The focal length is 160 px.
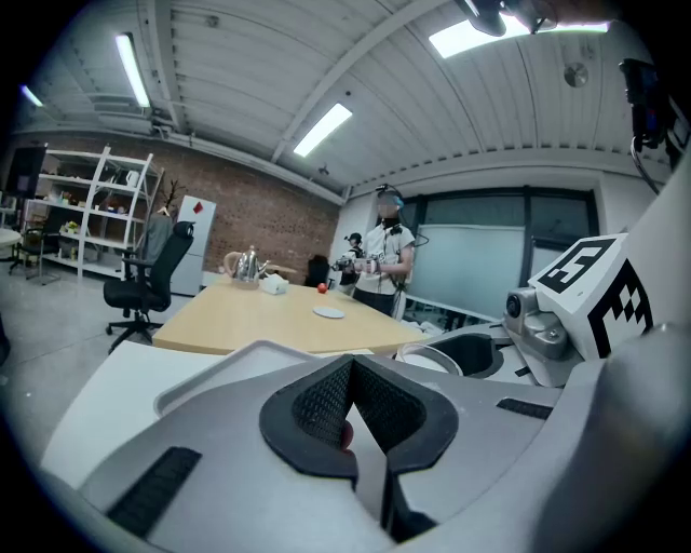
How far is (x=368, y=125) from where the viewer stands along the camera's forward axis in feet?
5.478

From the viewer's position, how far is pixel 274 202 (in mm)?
2976

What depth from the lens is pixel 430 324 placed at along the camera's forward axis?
2.213 m

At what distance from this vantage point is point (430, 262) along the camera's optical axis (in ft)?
7.836

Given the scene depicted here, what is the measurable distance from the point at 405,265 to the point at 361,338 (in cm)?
72.3

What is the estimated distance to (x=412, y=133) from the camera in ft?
5.312

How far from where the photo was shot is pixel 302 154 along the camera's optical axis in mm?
2034

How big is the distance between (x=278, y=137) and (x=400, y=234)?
2.661 metres

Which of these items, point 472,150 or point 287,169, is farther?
point 287,169

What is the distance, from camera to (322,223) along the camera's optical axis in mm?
3723

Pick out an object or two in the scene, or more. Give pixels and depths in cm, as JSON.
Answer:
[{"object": "dish", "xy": [211, 373], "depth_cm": 17.7}]

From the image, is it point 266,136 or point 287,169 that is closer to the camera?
point 266,136

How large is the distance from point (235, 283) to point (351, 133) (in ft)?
7.809

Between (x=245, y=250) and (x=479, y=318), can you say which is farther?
(x=245, y=250)

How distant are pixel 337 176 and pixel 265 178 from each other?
1482 millimetres

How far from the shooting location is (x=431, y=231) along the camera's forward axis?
242.3cm

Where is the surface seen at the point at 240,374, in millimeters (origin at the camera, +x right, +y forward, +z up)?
(-179, 210, -160)

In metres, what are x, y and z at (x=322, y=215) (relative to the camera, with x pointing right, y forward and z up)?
(-0.687, 3.692, 1.402)
